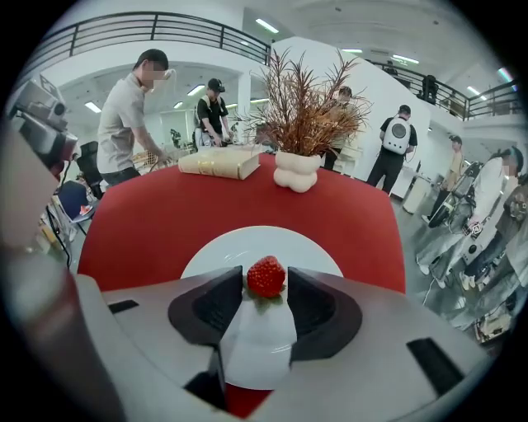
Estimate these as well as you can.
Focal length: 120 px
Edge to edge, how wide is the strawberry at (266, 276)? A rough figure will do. 0.03 meters
